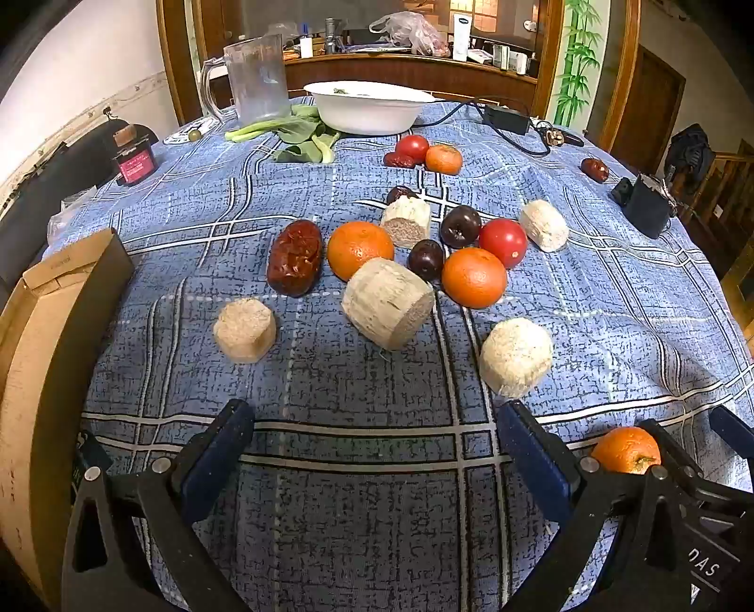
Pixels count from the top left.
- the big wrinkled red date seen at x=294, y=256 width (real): 0.03 meters
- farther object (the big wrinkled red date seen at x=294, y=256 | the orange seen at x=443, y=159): the orange
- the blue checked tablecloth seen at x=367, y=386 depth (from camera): 0.12 meters
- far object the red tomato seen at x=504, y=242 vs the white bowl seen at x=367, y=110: the white bowl
